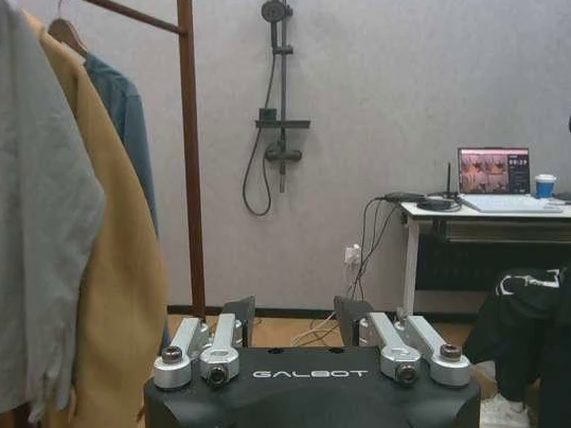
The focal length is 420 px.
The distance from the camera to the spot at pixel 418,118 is 2.18 m.
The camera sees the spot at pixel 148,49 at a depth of 2.17 m.
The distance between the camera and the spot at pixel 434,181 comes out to 2.25 m.
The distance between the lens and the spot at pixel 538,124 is 2.16 m.
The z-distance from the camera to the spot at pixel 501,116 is 2.16 m.
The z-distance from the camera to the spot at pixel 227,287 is 2.42 m.
